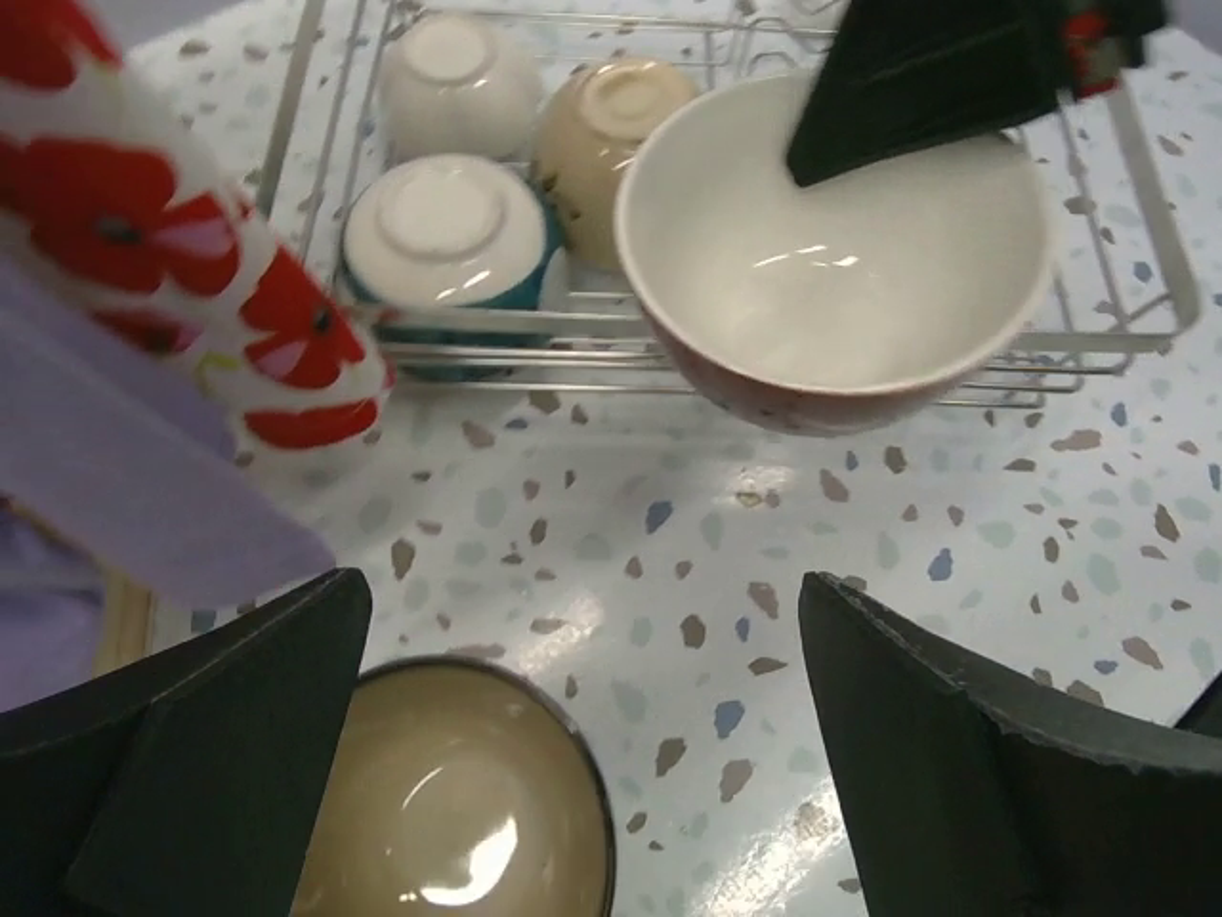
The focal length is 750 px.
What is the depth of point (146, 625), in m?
0.343
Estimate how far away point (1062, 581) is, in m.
0.376
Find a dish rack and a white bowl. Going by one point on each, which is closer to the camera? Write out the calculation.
Dish rack: at (566, 39), depth ≈ 51.4 cm
White bowl: at (829, 306), depth ≈ 24.8 cm
Compare the depths: 24.8 < 51.4
Answer: white bowl
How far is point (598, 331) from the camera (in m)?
0.302
